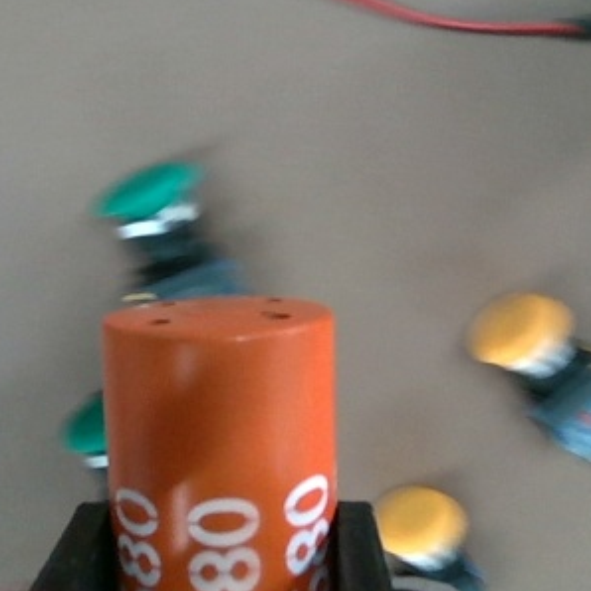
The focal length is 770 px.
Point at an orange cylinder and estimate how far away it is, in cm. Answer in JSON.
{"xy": [221, 381], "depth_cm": 12.9}
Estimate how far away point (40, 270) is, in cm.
31.8
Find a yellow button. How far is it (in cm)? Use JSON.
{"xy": [419, 520], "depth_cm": 34.9}
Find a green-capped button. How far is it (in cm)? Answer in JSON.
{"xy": [159, 185], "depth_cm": 28.9}
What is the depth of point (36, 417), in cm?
33.5
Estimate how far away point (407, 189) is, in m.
0.33
